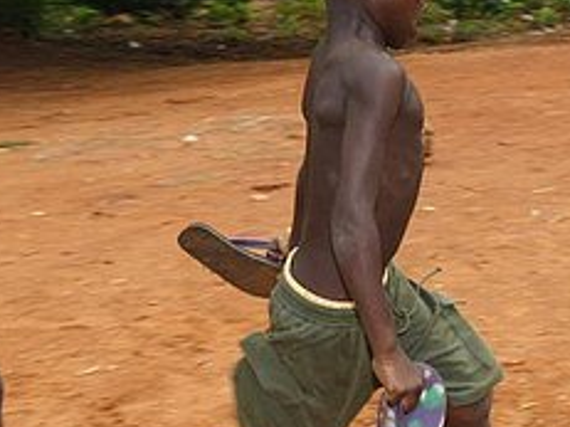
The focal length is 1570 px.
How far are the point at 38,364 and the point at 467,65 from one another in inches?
267

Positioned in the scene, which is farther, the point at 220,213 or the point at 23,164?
the point at 23,164

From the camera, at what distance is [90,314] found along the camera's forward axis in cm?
527

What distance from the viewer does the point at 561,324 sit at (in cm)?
499

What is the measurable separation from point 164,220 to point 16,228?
2.07 feet

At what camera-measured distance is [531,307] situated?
517 centimetres

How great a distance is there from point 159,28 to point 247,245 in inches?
536

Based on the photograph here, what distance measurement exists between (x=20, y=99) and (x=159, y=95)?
1.07 metres

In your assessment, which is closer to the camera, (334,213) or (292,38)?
(334,213)

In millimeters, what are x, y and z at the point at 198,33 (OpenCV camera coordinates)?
(-888, -1845, 16168)

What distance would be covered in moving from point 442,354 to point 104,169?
500 cm

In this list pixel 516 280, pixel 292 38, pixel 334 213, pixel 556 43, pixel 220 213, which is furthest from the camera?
pixel 292 38

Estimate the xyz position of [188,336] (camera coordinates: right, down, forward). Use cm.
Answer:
(-31, 39, 499)

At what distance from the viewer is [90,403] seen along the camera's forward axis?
446 centimetres

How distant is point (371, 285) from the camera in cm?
274

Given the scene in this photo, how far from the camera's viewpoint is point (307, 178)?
293cm

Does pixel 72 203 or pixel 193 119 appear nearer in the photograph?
pixel 72 203

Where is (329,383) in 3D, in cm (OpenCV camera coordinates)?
(8, 32, 291)

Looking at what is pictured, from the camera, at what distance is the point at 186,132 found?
868 cm

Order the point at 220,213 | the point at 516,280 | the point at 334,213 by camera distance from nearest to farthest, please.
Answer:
the point at 334,213, the point at 516,280, the point at 220,213

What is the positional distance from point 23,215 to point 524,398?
9.91ft

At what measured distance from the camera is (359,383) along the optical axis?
2.91 metres

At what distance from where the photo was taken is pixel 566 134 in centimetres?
796
